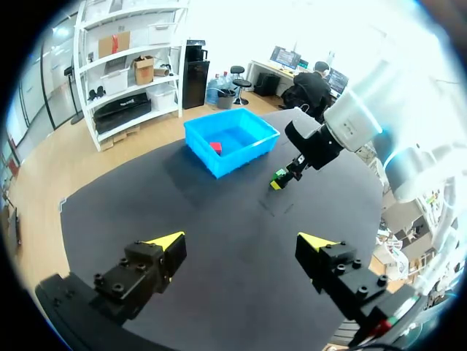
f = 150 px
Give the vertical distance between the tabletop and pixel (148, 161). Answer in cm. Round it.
Approx. 0 centimetres.
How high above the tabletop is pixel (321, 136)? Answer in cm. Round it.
Approx. 18 centimetres.
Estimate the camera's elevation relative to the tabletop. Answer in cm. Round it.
Approx. 29 centimetres.
